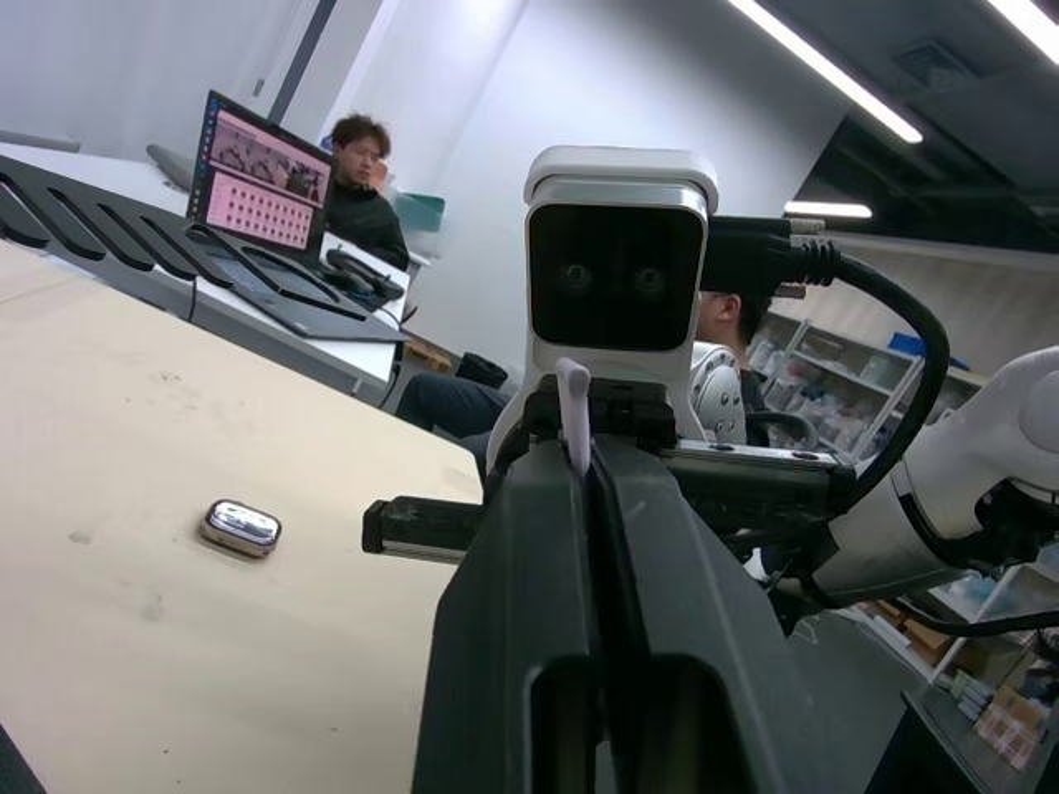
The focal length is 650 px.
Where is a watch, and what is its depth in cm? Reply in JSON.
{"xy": [242, 526], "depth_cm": 35.7}
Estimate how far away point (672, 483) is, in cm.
7.8
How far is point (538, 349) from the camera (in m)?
0.174
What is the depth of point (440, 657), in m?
0.064
